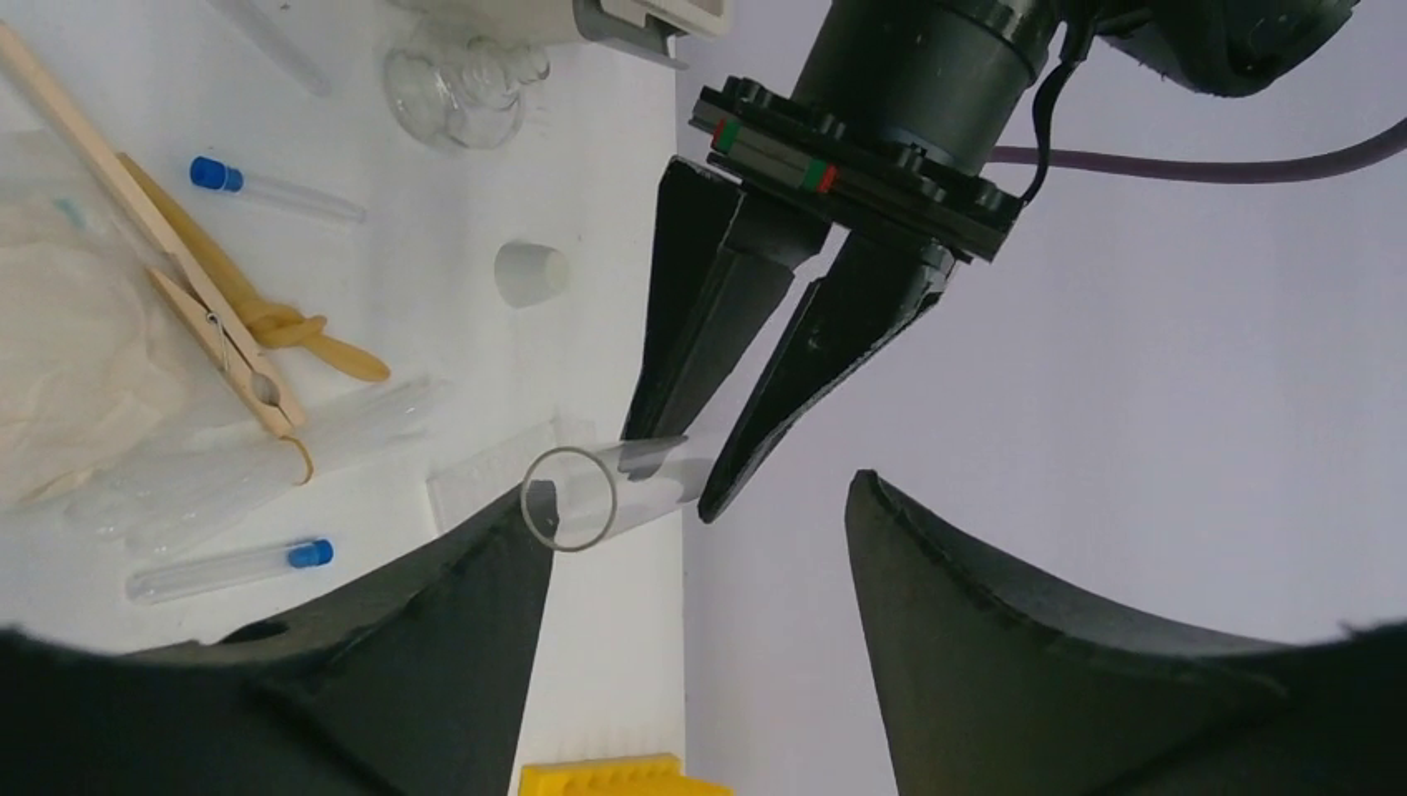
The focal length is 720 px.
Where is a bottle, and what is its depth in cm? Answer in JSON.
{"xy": [457, 75], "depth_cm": 39.5}
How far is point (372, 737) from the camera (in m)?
0.07
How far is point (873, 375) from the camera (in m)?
0.67
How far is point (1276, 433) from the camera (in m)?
0.54
